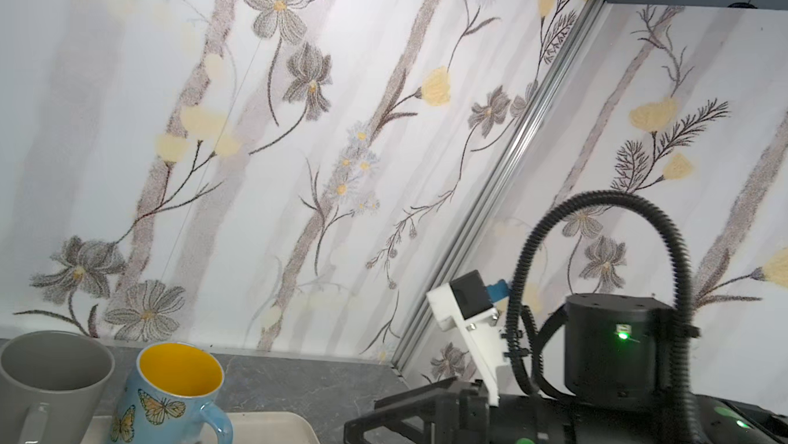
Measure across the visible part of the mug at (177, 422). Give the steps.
Physical span ≈ 11.3 cm
Endpoints: (117, 404), (232, 438)
Apparent span = sqrt((232 - 117)^2 + (438 - 404)^2) = 120 px
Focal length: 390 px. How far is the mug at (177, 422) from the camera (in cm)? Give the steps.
Distance from the camera = focal length * physical span / apparent span = 390 * 11.3 / 120 = 36.7 cm
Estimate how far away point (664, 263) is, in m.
0.698
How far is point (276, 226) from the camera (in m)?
0.682
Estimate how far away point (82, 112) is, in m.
0.466
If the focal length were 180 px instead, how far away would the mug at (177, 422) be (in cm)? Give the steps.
Distance from the camera = focal length * physical span / apparent span = 180 * 11.3 / 120 = 17.0 cm
